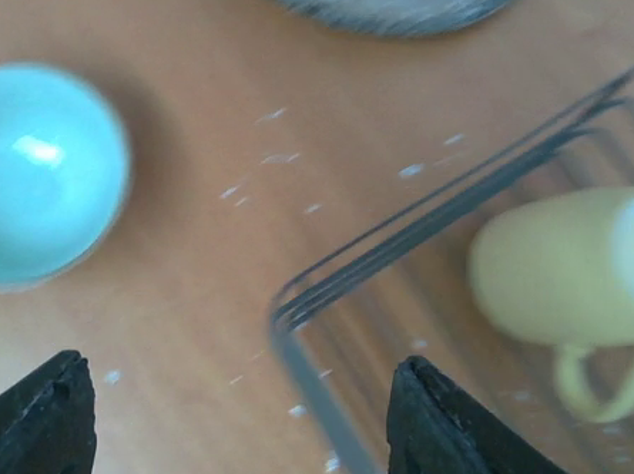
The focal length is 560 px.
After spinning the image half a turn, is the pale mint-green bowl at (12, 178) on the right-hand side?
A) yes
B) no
A
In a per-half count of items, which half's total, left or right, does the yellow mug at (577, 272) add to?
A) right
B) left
A
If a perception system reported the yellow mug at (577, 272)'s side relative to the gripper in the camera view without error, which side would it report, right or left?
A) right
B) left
A
